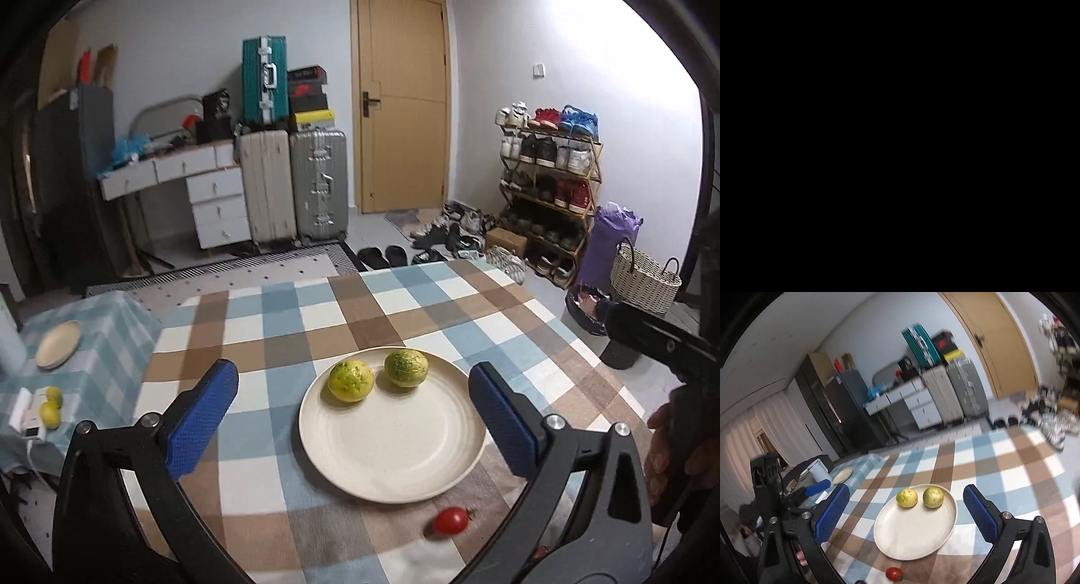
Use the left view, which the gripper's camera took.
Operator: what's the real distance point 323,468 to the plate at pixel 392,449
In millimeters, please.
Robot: 74 millimeters
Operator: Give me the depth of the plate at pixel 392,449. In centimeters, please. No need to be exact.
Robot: 24 centimeters
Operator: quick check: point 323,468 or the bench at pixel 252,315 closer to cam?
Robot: Point 323,468
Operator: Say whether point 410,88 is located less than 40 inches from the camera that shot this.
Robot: No
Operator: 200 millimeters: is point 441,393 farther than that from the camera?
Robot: Yes
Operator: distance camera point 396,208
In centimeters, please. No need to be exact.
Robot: 245 centimeters
